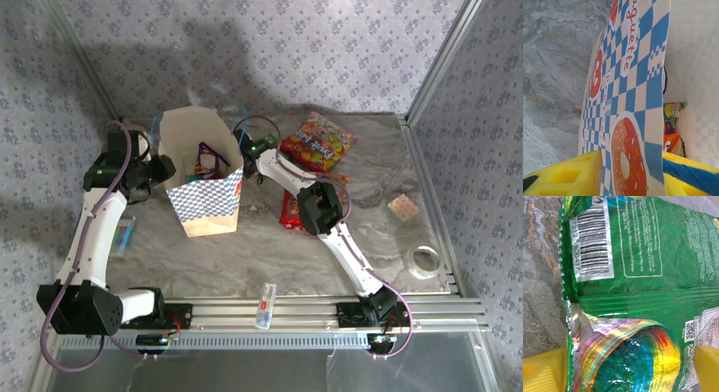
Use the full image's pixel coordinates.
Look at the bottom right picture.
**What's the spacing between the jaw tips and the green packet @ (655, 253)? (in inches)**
2 in.

